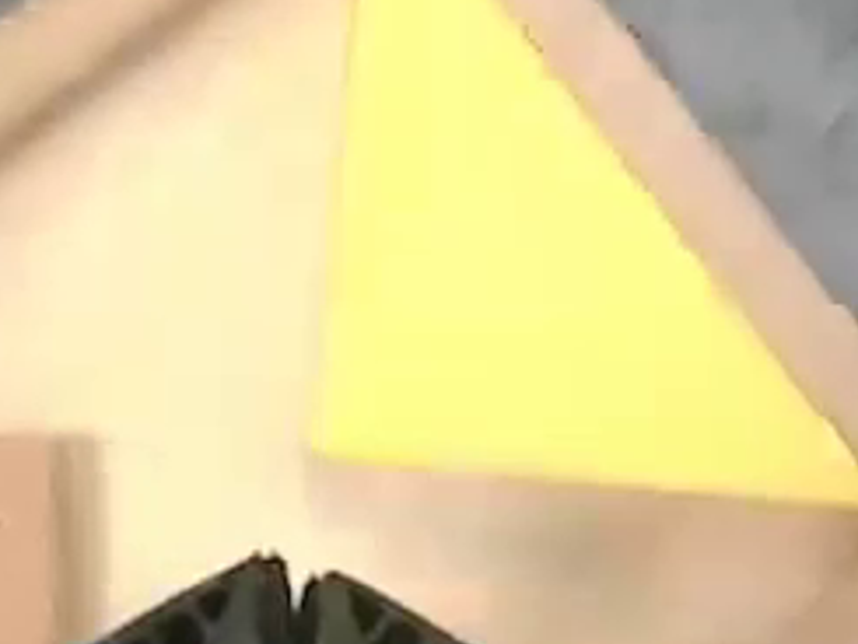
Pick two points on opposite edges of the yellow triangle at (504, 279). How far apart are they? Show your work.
Physical span ≈ 5.0 cm
Opposite edges: (316, 426), (636, 176)
Apparent span = √((636 − 316)² + (426 − 176)²) = 406 px
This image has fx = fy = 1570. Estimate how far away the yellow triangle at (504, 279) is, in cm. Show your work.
Depth = focal length × physical span ÷ apparent span = 1570 × 5.0 ÷ 406 = 19.3 cm
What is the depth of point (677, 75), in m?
0.205
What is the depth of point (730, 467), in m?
0.194
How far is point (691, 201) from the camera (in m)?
0.194
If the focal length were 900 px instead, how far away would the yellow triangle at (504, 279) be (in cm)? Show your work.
Depth = focal length × physical span ÷ apparent span = 900 × 5.0 ÷ 406 = 11.1 cm
